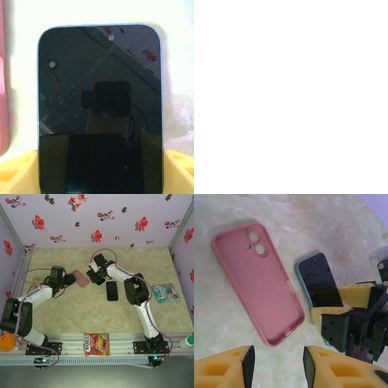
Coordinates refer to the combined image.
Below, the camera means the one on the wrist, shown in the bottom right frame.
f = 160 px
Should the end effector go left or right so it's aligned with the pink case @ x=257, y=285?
To center on the pink case @ x=257, y=285, the arm must translate left.
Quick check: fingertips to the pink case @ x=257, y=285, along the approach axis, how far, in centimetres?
Along the tool axis, the pink case @ x=257, y=285 sits beyond the tool tip by 11.5 cm.
